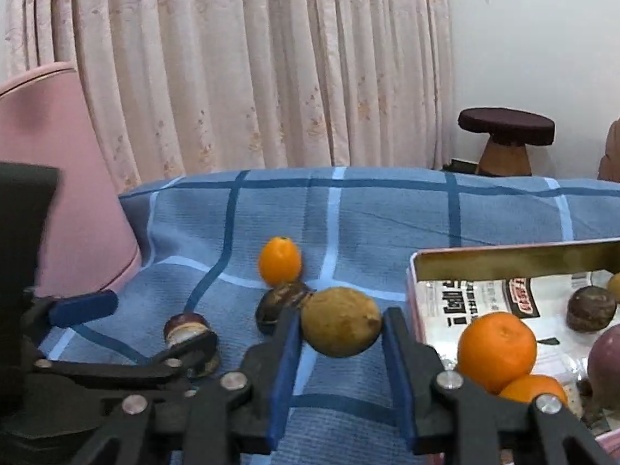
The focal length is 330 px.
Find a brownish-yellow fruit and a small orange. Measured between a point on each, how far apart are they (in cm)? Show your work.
Brownish-yellow fruit: at (341, 322), depth ≈ 11.0 cm
Small orange: at (280, 263), depth ≈ 25.9 cm
Offset in the image plane ≈ 4.7 cm
Depth offset = 25.9 - 11.0 = 14.9 cm
Straight-line distance = √(offset in the image plane² + depth offset²) = √(4.7² + 14.9²) = 15.6 cm
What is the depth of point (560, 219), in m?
0.247
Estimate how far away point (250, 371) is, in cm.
8.1
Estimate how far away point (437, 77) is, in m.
2.027
